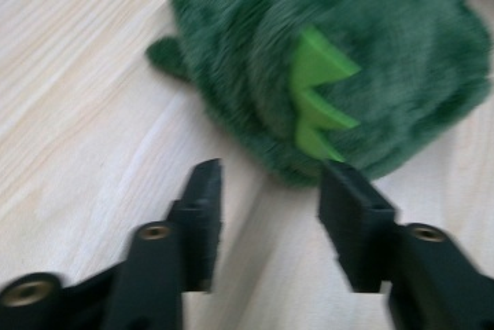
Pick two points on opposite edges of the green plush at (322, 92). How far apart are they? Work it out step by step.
Physical size ≈ 12.5 cm
Edge pixels: (201, 92), (487, 92)
Apparent size = 487 − 201 = 286 px
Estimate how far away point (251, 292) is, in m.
0.13
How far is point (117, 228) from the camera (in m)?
0.13
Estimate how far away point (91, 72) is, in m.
0.16
